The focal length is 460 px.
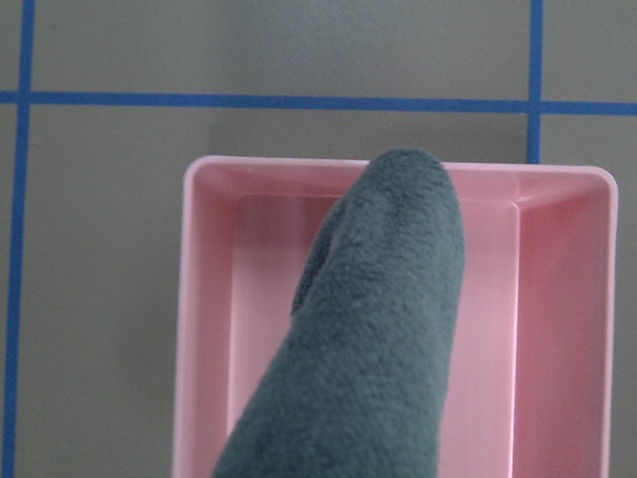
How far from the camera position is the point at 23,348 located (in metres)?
0.364

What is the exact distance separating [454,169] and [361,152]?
0.116 metres

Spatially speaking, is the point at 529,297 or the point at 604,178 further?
the point at 529,297

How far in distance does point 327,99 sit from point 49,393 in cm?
32.2

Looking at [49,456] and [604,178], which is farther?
[49,456]

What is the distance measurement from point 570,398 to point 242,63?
0.336 meters

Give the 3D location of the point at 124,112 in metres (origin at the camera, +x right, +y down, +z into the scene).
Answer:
(-0.154, -0.099, 0.365)

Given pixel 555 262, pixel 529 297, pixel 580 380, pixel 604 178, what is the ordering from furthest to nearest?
pixel 529 297 → pixel 555 262 → pixel 580 380 → pixel 604 178

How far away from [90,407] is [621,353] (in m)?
0.424

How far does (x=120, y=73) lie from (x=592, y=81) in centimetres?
37.5

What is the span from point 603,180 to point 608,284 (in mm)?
60

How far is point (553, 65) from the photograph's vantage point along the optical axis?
365mm

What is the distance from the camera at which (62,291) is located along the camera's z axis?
36.4cm

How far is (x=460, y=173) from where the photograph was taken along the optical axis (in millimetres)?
272

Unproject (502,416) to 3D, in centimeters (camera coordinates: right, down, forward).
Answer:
(14.3, 14.0, 36.0)

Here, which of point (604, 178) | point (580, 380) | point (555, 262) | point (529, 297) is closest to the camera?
point (604, 178)

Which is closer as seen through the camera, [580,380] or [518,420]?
[580,380]

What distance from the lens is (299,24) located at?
0.365 metres

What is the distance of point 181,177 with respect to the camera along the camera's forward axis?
365 millimetres

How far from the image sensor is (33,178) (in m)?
0.364

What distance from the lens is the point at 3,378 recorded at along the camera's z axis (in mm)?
364

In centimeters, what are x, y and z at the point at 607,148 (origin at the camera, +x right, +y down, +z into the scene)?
(22.8, -7.0, 36.4)

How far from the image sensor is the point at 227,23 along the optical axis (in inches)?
14.38
